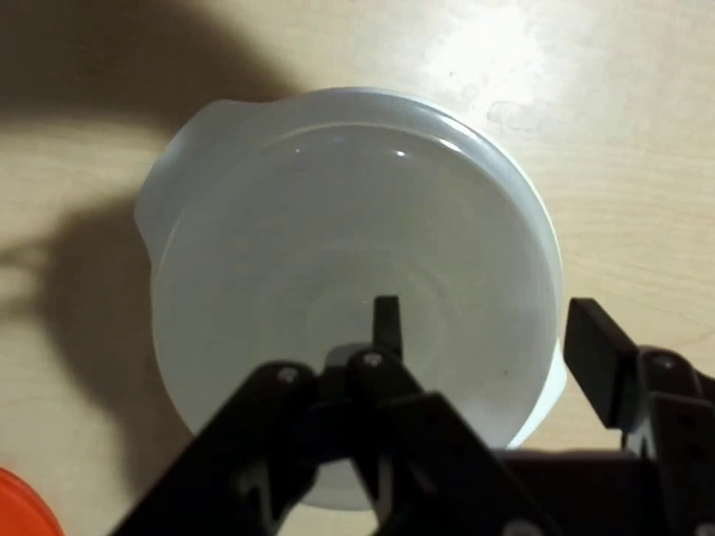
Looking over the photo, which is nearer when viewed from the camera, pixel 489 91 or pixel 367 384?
pixel 367 384

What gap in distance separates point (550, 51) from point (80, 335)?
0.354m

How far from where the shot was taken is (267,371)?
4.64 inches

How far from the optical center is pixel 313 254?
0.220 meters

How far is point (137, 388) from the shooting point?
0.384m

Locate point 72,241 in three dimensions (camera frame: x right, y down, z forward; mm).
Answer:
(-181, -17, 358)

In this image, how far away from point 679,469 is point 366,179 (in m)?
0.157

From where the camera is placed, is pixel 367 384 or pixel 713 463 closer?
pixel 713 463

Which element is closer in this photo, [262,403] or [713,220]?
[262,403]

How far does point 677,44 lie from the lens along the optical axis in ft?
1.074

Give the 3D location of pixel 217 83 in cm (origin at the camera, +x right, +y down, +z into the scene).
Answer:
(-8.4, -11.2, 33.5)

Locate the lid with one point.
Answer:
(348, 224)

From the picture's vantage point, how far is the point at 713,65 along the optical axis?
0.330 meters

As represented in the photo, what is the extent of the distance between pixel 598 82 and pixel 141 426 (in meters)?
0.381

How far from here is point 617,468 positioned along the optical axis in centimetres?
9.1

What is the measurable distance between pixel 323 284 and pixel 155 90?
0.194 metres

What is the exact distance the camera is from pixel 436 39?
32.9cm

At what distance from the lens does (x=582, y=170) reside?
1.136 ft
